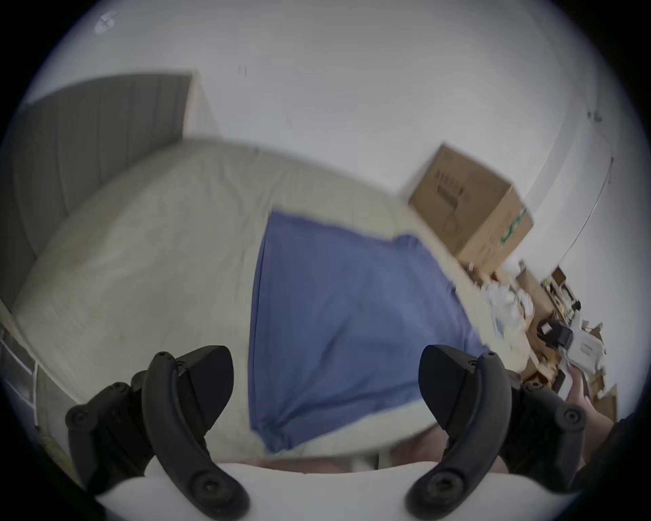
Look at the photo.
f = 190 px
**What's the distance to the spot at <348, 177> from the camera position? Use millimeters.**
1045

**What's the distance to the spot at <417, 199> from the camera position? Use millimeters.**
1187

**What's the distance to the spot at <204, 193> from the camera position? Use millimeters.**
436

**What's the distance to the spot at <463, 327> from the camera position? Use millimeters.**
482

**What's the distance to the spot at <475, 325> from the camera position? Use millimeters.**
532

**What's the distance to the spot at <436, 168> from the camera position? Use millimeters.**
1039

